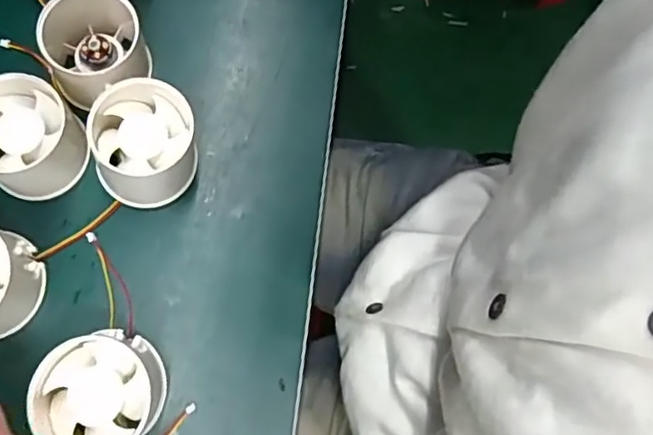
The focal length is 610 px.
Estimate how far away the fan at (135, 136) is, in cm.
32.6
